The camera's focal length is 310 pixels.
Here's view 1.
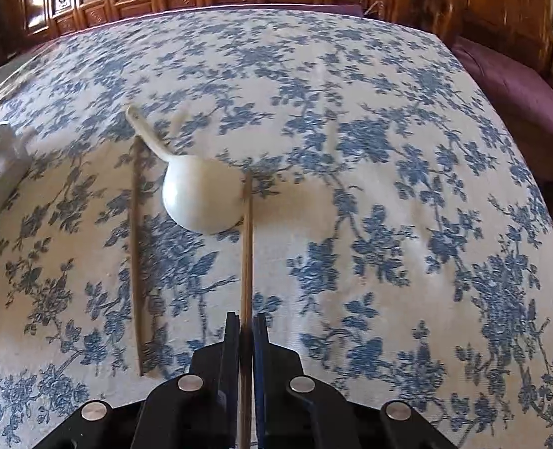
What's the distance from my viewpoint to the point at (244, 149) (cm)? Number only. 24.2
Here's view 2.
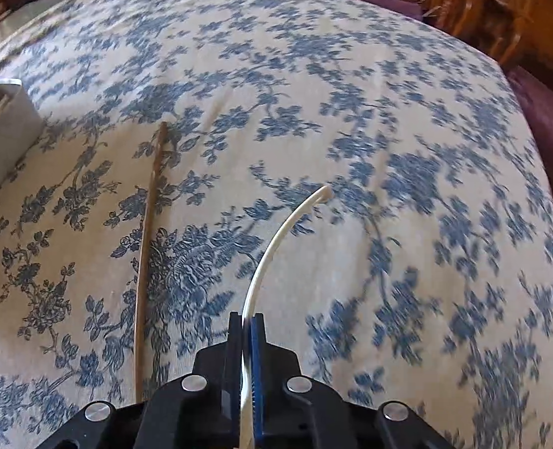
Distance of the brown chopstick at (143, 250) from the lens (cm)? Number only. 17.2
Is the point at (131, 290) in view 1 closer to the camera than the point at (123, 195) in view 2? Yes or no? Yes
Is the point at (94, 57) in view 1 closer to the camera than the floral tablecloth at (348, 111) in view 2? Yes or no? No
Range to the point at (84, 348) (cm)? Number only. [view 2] 13.9
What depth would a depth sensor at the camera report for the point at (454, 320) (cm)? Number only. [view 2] 16.8
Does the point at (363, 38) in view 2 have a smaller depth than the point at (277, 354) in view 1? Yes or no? No
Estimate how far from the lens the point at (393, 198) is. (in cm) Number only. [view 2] 21.2
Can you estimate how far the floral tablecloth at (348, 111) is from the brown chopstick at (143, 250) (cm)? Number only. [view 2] 20.5
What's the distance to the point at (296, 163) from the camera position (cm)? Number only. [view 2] 21.9
